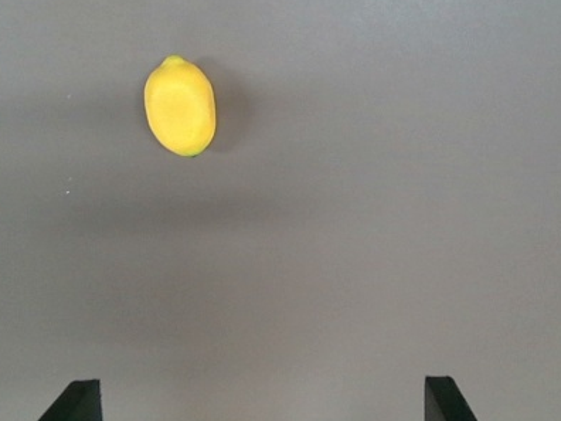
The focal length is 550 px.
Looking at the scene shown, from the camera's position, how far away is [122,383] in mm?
632

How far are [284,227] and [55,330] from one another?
0.280 m

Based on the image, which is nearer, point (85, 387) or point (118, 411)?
point (85, 387)

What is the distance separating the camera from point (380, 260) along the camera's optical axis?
22.49 inches

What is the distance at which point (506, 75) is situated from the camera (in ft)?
1.662

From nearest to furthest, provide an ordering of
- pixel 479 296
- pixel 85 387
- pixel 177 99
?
pixel 85 387, pixel 177 99, pixel 479 296

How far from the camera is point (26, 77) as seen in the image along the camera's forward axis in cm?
53.1

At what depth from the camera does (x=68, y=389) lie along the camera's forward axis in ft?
0.516

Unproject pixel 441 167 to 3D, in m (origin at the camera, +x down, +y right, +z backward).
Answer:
(-0.042, 0.160, -0.538)

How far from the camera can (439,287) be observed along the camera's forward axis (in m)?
0.578

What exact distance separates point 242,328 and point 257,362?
0.146ft

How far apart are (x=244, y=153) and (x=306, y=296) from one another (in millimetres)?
167

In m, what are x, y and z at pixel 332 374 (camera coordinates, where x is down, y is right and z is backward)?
(0.183, 0.058, -0.617)

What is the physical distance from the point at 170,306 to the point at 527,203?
38.8 centimetres

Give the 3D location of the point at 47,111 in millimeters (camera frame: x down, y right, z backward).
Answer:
(-98, -228, -540)

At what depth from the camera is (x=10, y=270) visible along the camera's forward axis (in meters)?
0.595

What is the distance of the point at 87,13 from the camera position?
509mm

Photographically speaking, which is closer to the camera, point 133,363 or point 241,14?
point 241,14

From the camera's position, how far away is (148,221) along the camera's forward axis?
571mm

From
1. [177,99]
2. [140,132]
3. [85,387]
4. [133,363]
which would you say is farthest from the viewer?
[133,363]

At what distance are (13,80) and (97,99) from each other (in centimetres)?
8.2

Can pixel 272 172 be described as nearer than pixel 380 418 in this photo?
Yes

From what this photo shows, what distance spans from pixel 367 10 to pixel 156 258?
1.072 ft
